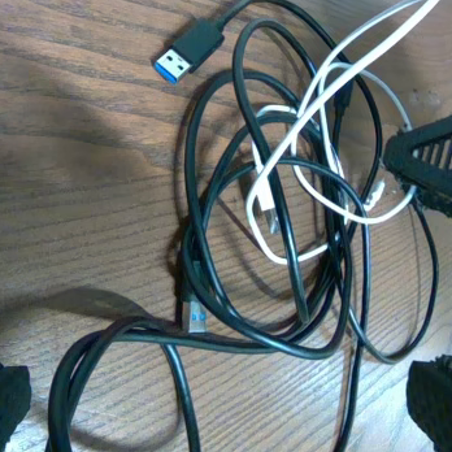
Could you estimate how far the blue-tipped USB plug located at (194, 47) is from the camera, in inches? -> 7.6
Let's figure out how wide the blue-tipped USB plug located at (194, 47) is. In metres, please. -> 0.015
